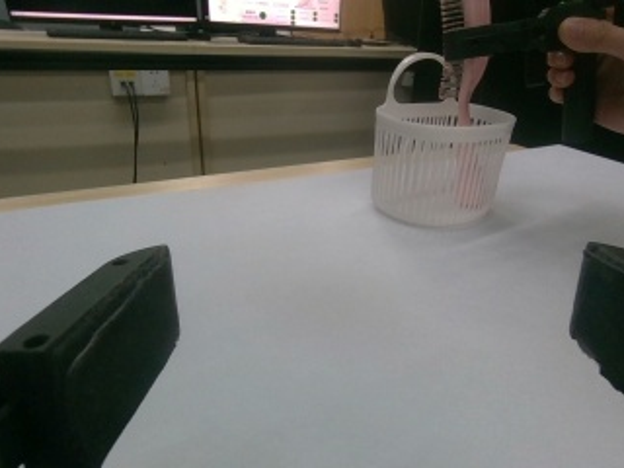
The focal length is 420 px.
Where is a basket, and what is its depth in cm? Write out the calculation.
Pixel: (439, 158)
Edge pixels: (376, 125), (501, 161)
Apparent size = √((501 − 376)² + (161 − 125)²) = 130 px
Actual size ≈ 11.8 cm
Distance = focal length × actual size / apparent size = 420 × 11.8 / 130 = 38.1 cm
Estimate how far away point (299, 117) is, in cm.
168.1
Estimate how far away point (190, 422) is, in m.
0.195
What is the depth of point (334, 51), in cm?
130.7
